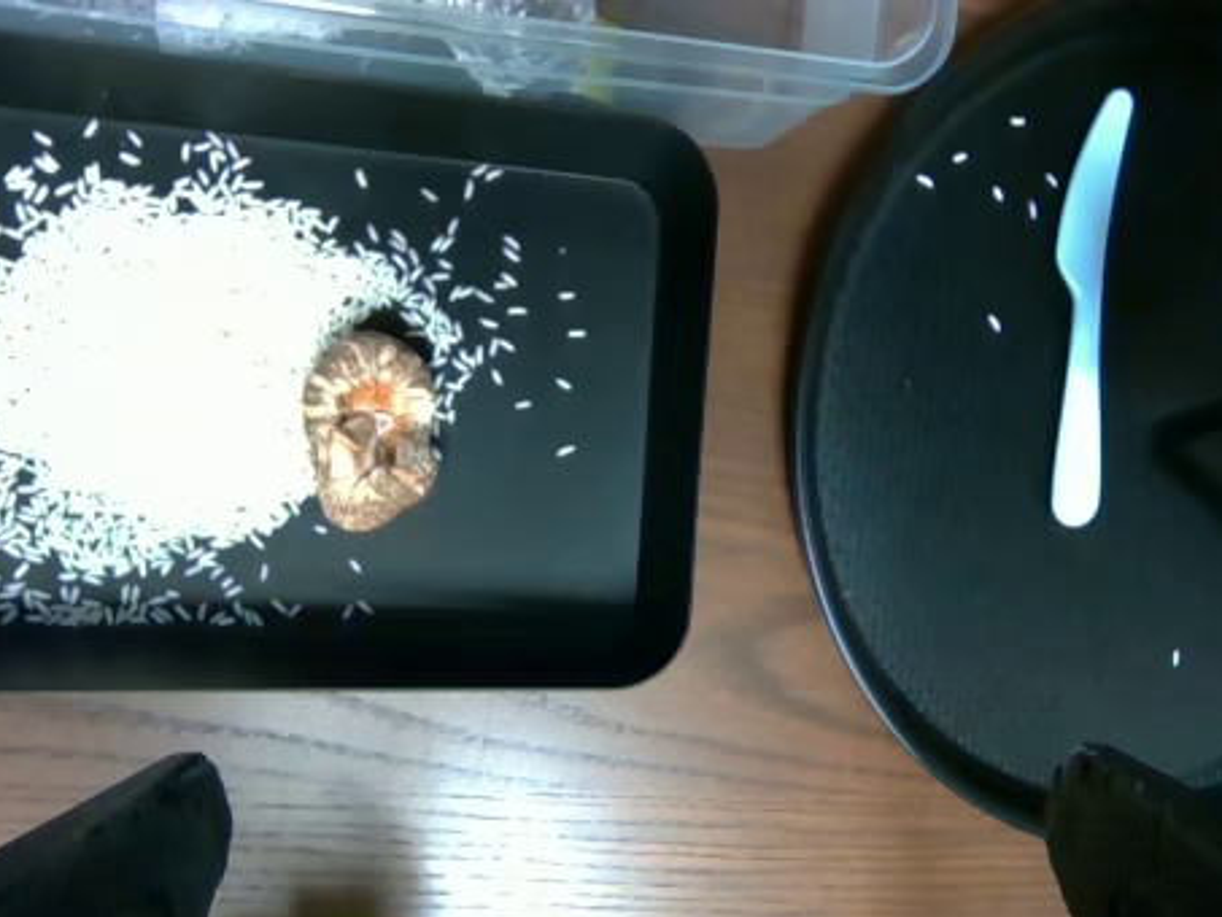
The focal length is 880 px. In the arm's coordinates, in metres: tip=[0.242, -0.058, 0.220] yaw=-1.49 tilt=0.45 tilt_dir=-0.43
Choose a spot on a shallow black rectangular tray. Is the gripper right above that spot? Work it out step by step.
Shallow black rectangular tray: pixel (530, 575)
Going straight down, the gripper lands at: (493, 534)
Error right in the image ≈ 0.013 m
Error up in the image ≈ -0.015 m
Image right, in the arm's axes = (cos(yaw), sin(yaw)) = (cos(-1.49), sin(-1.49)) = (0.081, -0.997)
Image up, in the arm's axes = (-sin(yaw), cos(yaw)) = (0.997, 0.081)
Move = error right × image right + error up × image up = 0.013 × (0.081, -0.997) + (-0.015) × (0.997, 0.081) = (-0.014, -0.014) m
New position = tip + move = (0.242, -0.058) + (-0.014, -0.014) = (0.228, -0.072) m
Distance to move = √((-0.014)² + (-0.014)²) = 0.01980 m
Lined up (within 0.02 m)? 0.01980 < 0.02, so yes
